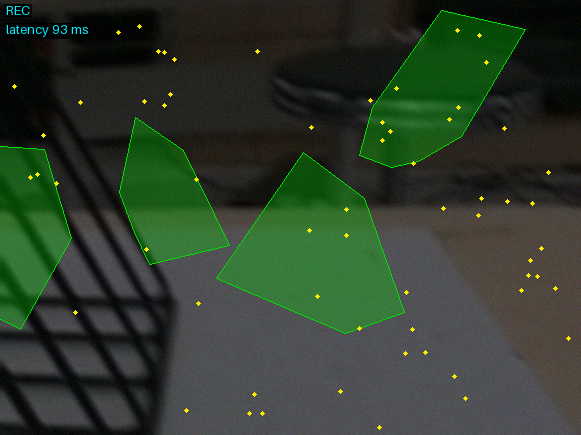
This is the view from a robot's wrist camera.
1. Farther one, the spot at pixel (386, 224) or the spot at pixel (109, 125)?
spot at pixel (109, 125)
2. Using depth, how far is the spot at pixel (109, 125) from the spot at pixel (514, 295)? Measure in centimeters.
157.5
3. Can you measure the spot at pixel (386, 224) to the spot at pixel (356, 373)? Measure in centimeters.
20.8
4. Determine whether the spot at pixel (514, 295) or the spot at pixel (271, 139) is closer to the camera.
spot at pixel (514, 295)
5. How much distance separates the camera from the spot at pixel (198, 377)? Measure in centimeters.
31.9
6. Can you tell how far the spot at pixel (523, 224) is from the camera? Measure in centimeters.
52.8
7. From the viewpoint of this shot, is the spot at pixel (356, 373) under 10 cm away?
No
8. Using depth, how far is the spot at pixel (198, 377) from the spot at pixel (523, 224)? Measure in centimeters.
26.3
